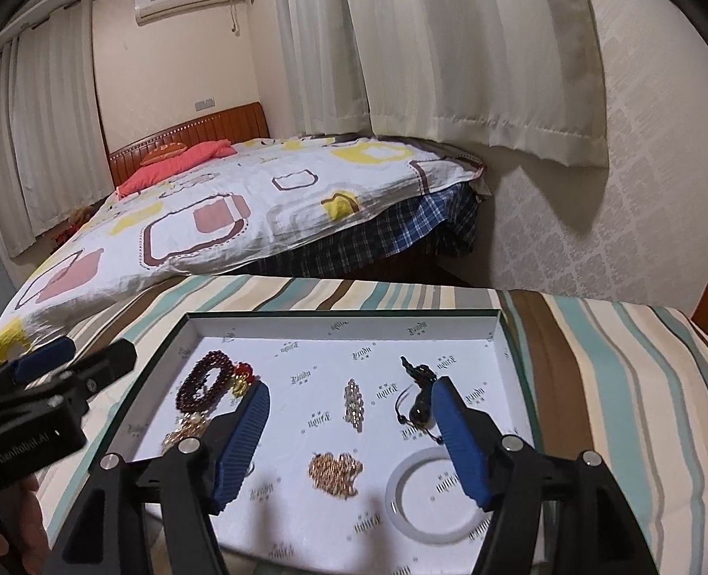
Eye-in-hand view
[request] Determine whether the spot at (334, 66) or the spot at (111, 356) is closer to the camera. Answer in JSON.
[reply] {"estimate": "spot at (111, 356)"}
[request] distance the spot at (150, 366) and the spot at (111, 356)
(Unit: cm) Answer in JSON.
[reply] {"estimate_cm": 16.2}
[request] What's the depth of the spot at (150, 249) in this frame (cm)? Answer in JSON.
[reply] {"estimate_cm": 53.0}
[request] Is the spot at (598, 362) nearer the camera than the spot at (350, 462) is? Answer in JSON.
[reply] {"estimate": false}
[request] how about the spot at (150, 366), is it farther than 13 cm from the camera
Answer in JSON.
[reply] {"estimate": true}
[request] How far would I have to move to get from the spot at (199, 307) to the spot at (350, 462) in a straight line (cm)? Answer in JSON.
[reply] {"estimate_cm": 30.3}
